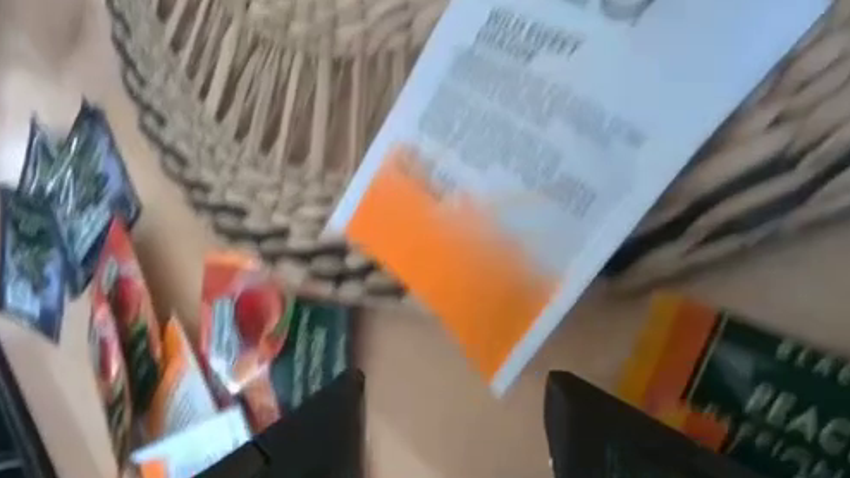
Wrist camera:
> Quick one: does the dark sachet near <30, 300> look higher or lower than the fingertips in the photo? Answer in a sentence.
In the photo, the dark sachet near <30, 300> appears higher than the fingertips.
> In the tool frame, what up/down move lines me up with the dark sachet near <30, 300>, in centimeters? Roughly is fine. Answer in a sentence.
In the tool frame, the vertical correction needed to align with the dark sachet near <30, 300> is 5 centimeters down.
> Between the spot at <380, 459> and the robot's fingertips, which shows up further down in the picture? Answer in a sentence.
The spot at <380, 459> is further down in the picture.
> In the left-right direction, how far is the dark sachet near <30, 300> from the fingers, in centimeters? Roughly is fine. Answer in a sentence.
With respect to the gripper tips, the lateral displacement of the dark sachet near <30, 300> is 22 centimeters to the left.
